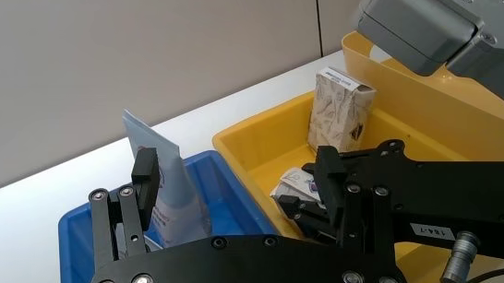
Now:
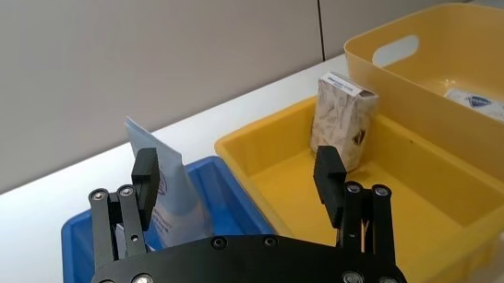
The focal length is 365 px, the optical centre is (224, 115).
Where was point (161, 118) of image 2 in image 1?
[160, 113]
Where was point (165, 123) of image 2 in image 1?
[165, 118]
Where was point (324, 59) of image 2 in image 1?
[322, 55]
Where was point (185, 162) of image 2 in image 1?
[183, 156]
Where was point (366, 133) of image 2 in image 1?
[363, 127]
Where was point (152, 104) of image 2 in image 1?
[150, 99]
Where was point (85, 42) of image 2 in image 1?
[83, 36]
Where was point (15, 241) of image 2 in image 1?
[12, 235]
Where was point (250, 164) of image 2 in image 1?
[248, 158]
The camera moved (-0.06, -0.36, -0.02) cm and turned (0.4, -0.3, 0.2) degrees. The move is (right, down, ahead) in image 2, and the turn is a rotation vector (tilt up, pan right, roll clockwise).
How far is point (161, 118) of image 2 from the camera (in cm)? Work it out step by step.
In image 1: (160, 113)
Lens distortion: small
With the camera's turn undone = (160, 113) rotated by (-0.4, 0.3, -0.2) degrees = (162, 116)
Shift in y = 116 - 118 = -2 px, too small to triangulate
Depth by eye ≈ 60.7 cm
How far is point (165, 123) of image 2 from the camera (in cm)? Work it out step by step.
In image 1: (165, 118)
Lens distortion: small
With the camera's turn undone = (165, 118) rotated by (-0.4, 0.3, -0.2) degrees = (167, 121)
Shift in x = 167 - 165 = 2 px, too small to triangulate
Depth by eye ≈ 61.7 cm
